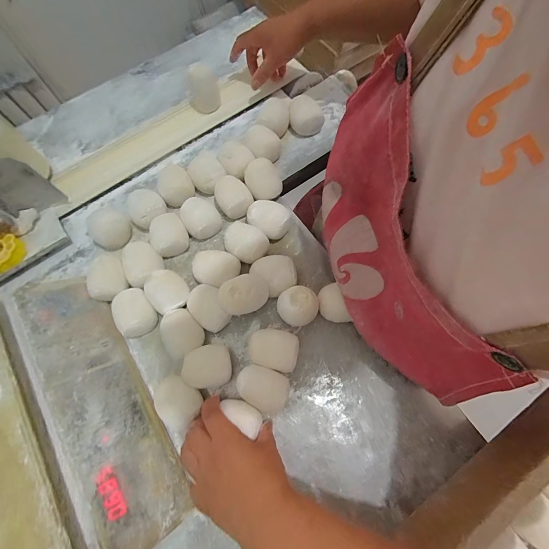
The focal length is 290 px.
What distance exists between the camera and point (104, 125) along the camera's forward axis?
0.519 m

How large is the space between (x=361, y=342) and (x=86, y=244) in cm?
44.4

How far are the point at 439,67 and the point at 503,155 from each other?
8.4cm

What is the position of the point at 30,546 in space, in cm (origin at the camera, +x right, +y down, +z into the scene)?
(-21.7, 24.1, 25.3)

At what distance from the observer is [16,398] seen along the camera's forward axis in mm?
284

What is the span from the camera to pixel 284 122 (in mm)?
488

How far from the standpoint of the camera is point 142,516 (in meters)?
0.297

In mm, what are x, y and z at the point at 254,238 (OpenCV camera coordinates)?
(-28, -51, 405)

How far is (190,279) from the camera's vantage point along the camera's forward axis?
427mm

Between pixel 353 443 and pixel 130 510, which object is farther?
pixel 353 443

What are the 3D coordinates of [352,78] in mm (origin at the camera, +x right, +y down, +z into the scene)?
(148, -371, 540)

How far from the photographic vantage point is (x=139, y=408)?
0.353 metres

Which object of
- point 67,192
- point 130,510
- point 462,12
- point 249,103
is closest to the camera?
point 462,12

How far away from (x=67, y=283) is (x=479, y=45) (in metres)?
0.489

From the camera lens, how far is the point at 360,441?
360 millimetres

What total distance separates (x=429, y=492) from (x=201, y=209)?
0.466 m

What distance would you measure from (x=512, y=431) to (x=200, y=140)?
0.615 metres

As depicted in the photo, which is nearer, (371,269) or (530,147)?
(530,147)

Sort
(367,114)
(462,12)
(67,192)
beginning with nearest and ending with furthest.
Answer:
(462,12), (367,114), (67,192)

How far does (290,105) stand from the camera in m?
0.493

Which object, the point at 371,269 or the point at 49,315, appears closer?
the point at 371,269

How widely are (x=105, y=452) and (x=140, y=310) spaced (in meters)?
0.158

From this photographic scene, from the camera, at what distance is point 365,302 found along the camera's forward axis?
33.8cm
